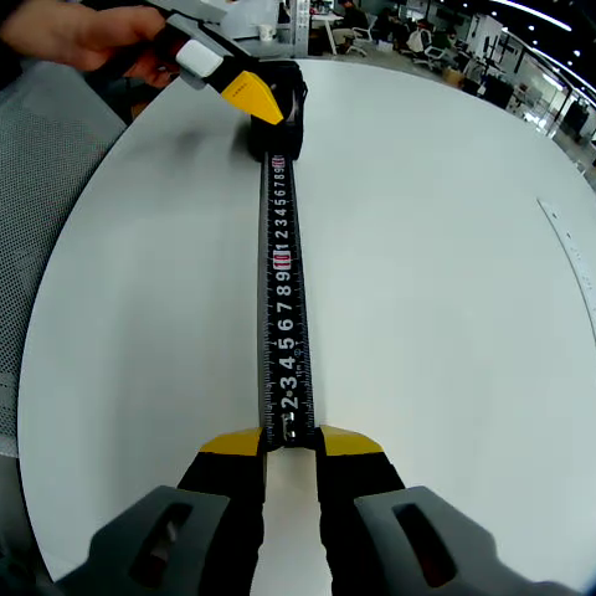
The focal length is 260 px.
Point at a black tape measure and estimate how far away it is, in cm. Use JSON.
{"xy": [287, 385], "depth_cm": 11.6}
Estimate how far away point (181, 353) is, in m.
0.14
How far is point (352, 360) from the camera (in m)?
0.14
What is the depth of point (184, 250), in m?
0.17
